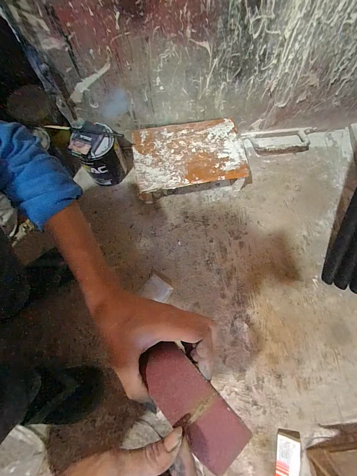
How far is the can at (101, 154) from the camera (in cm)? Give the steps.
Endpoints: (99, 122), (99, 185)
Physical size ~ 16.2 cm
Size in pixels = 185 - 122 = 63 px
Focal length ~ 230 px
Distance = focal length * physical size / size in pixels = 230 * 16.2 / 63 = 59.1 cm
